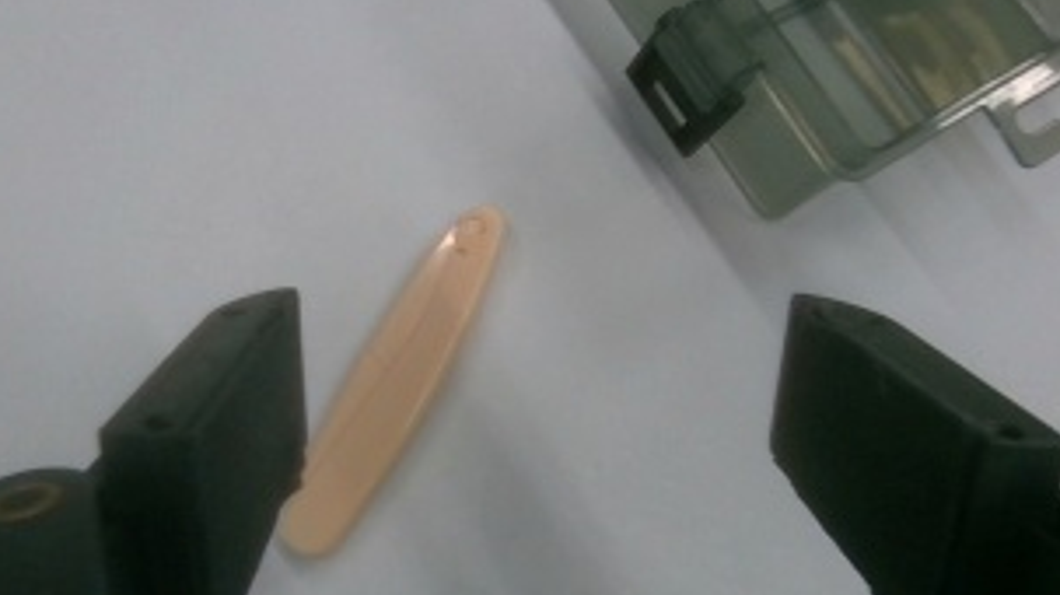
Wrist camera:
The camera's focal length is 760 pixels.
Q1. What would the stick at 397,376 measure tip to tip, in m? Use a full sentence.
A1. Judging from the image, the stick at 397,376 is about 0.085 m long.

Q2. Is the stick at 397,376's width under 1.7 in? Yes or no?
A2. yes

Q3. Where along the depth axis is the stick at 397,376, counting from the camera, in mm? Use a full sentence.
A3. The estimated depth of the stick at 397,376 from the camera is 160 mm.

